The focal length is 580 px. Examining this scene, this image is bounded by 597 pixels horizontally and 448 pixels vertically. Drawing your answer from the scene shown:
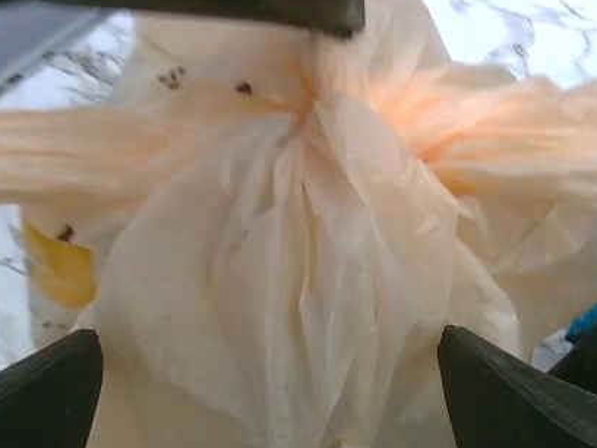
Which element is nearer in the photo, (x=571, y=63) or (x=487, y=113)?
(x=487, y=113)

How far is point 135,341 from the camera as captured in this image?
0.132 meters

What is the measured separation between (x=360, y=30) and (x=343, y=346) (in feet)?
0.255

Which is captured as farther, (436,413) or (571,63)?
(571,63)

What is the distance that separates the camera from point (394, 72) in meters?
0.148

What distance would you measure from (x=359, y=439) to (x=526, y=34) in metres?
0.394

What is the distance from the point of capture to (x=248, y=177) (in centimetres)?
13.6

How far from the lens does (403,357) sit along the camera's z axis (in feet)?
0.429

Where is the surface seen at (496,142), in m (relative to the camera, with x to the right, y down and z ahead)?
(0.046, -0.019, 0.135)

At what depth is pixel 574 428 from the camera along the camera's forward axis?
0.267 feet

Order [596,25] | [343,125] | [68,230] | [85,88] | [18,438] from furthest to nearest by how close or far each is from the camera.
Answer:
1. [596,25]
2. [85,88]
3. [68,230]
4. [343,125]
5. [18,438]

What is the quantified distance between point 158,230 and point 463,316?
0.075 m

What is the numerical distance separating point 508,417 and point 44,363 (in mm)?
92

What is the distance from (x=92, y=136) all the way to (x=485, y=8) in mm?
383

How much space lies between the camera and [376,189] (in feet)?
0.428

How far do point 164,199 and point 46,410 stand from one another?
54mm

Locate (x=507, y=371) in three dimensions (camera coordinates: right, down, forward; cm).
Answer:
(4.0, 2.8, 10.9)

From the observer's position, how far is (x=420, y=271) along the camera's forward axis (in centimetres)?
13.0

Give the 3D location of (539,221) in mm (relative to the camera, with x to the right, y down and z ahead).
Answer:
(59, 0, 141)

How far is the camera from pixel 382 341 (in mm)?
126

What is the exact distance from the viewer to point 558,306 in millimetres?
152

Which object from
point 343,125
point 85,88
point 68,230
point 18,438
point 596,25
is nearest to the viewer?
point 18,438

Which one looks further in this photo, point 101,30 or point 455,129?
point 101,30
